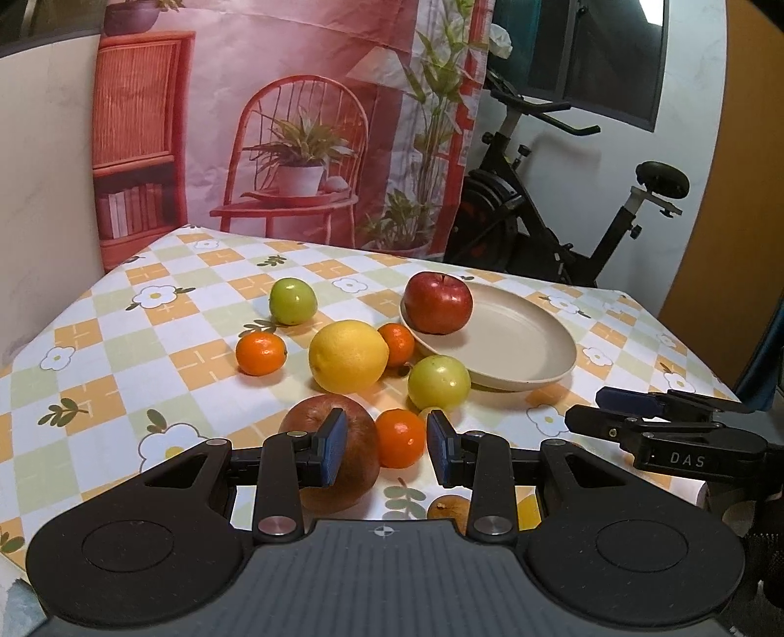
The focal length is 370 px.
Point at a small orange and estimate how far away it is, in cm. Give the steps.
Position in the image: (400, 437)
Edges: (398, 408), (405, 468)
Apparent size = √((405 - 398)² + (468 - 408)²) = 60 px
Physical size ≈ 3.9 cm
Depth = focal length × physical size / apparent size = 370 × 3.9 / 60 = 24.1 cm
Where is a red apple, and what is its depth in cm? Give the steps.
Position in the image: (439, 304)
Edges: (402, 299), (473, 308)
Apparent size = √((473 - 402)² + (308 - 299)²) = 72 px
Physical size ≈ 7.0 cm
Depth = focal length × physical size / apparent size = 370 × 7.0 / 72 = 36.0 cm
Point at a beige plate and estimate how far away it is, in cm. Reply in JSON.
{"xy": [534, 343], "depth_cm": 39.1}
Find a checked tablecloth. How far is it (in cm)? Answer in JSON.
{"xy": [123, 363], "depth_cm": 26.1}
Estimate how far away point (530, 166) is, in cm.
146.7
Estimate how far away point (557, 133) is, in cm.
131.9
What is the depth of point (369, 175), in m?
1.05
